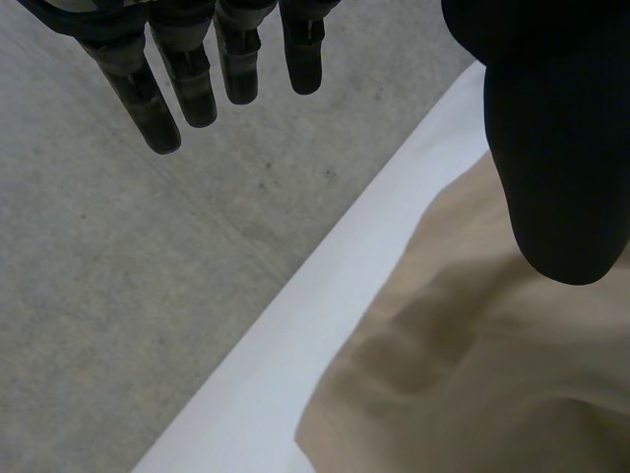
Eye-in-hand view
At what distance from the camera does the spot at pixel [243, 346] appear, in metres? 0.625 m.
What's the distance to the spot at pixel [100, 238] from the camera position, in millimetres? 599 mm.
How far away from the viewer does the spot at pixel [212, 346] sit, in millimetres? 652 mm.
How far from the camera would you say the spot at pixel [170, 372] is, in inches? 24.7 in.
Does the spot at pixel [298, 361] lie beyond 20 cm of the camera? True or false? True.
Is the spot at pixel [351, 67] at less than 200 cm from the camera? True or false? True.
